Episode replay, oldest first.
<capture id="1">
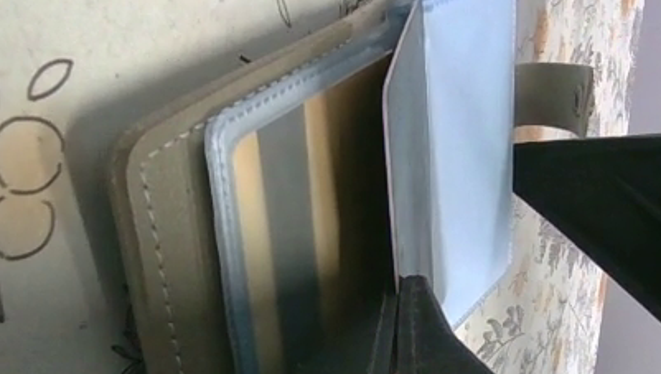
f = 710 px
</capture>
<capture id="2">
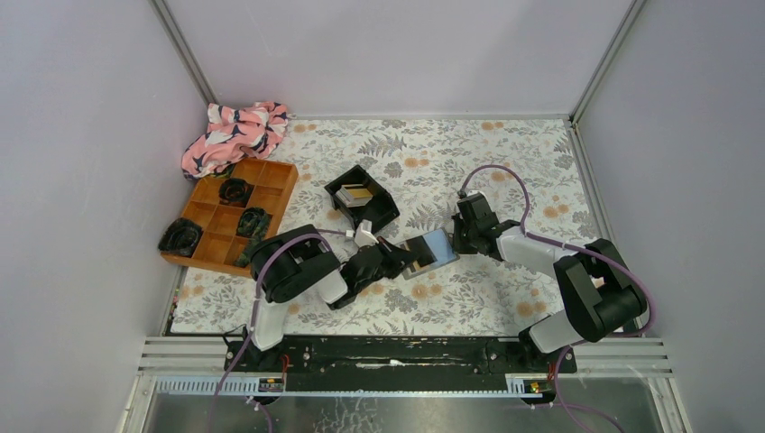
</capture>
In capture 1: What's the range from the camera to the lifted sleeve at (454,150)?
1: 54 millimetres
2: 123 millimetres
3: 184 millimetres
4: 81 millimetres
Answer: 3
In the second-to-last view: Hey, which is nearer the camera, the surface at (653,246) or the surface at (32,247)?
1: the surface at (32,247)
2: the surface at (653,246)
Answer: 1
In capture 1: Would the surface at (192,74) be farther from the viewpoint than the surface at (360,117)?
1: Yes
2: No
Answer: 2
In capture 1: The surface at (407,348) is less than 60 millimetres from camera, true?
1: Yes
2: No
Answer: 2
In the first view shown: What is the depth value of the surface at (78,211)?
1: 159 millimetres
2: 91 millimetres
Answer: 2
